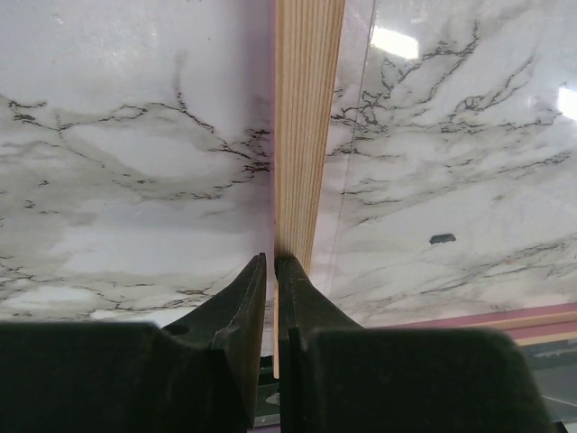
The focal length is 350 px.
Q1. Range to pixel [513, 182]?
A1. 0.162 m

Q2. For pixel [385, 113] and pixel [114, 19], whose distance to the camera is larger?
A2. pixel [385, 113]

Q3. Check whether pixel [495, 244] lies at a greater depth than pixel [4, 235]. Reply YES or NO.
A3. YES

Q4. Please report the distance between the lens and pixel [315, 104].
A4. 0.113 m

Q5. Looking at this photo, what's the depth of pixel [404, 280]?
A5. 0.214 m

